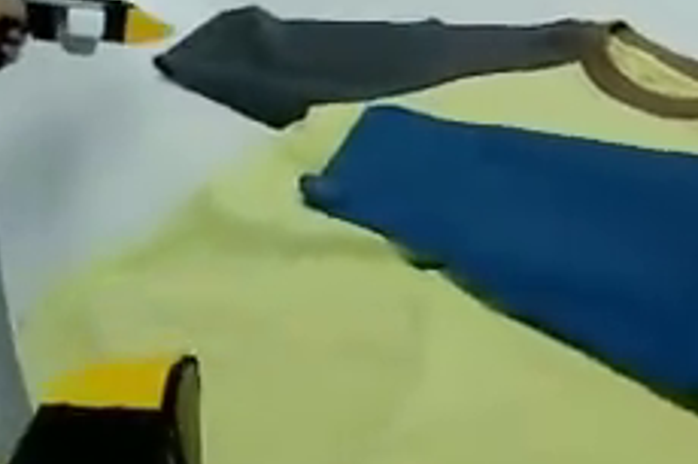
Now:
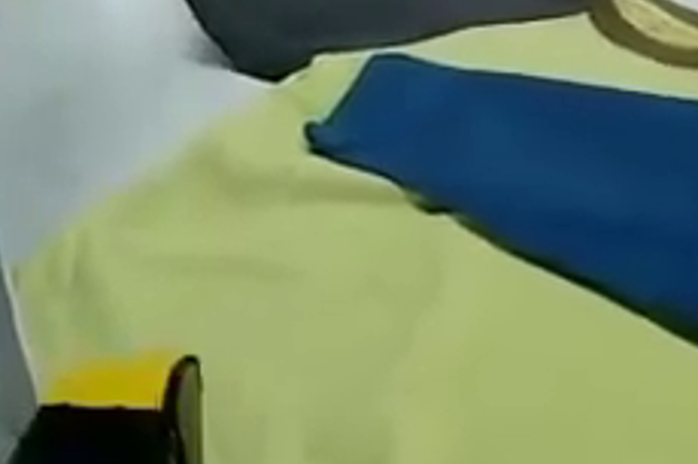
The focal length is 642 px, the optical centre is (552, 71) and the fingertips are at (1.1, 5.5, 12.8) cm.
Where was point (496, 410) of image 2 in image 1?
out of view
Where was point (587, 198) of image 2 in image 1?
[573, 255]
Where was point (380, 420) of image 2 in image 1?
out of view
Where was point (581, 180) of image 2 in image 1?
[567, 237]
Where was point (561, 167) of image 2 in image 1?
[549, 223]
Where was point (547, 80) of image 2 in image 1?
[538, 133]
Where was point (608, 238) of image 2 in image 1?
[593, 295]
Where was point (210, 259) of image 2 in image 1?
[207, 309]
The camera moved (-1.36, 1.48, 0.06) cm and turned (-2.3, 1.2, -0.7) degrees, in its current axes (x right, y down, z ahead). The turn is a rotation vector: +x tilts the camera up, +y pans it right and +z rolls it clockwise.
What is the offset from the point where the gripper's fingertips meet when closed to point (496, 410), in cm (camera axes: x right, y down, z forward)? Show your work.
Match in image 1: out of view, so can't triangulate
Estimated depth ~ 21.4 cm
Right of the camera ~ -2.1 cm
Down from the camera ~ 12.6 cm
From the fingertips = (right, down, depth) - fingertips = (-2.1, 12.6, 21.4) - (1.1, 5.5, 12.8) = (-3.2, 7.1, 8.6) cm
Between the fingers? no
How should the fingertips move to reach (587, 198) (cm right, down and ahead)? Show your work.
Match in image 1: (573, 255)
Lens distortion: small
With the camera's turn undone = (573, 255) rotated by (2.3, -1.2, 0.7) degrees = (557, 227)
Disparity in x = 557 - 587 = -30 px
Pixels from centre = 557 - 552 = 5 px
Depth = (focal length * move right - pixels from centre * move ahead) / disparity = (642 * (-1.36) - 5 * 0.06) / (-30) = (-873.12 - 0.3) / (-30) = -873.42 / (-30) = 29.1 cm
Right of the camera = (x - centre x) * depth / focal length = (587 - 552) * 29.1 / 642 = 1.6 cm
Down from the camera = (y - centre y) * depth / focal length = (198 - 71) * 29.1 / 642 = 5.8 cm
From the fingertips = (right, down, depth) - fingertips = (1.6, 5.8, 29.1) - (1.1, 5.5, 12.8) = (0.5, 0.3, 16.3) cm
Between the fingers? no
